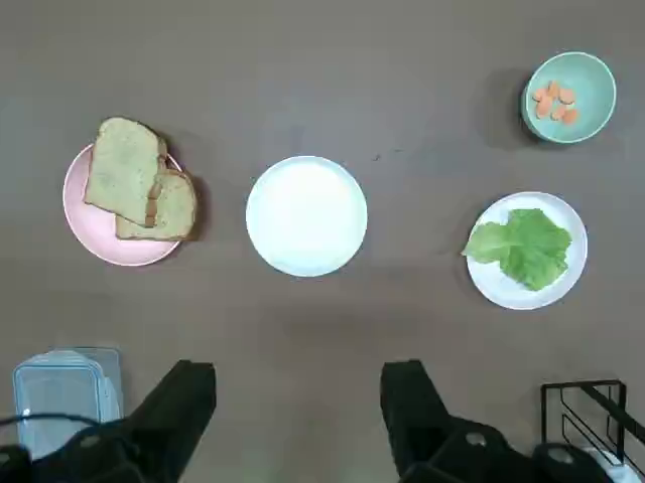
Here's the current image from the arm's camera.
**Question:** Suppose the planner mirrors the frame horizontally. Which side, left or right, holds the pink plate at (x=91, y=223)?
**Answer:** right

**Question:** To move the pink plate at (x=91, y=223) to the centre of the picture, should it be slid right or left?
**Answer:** right

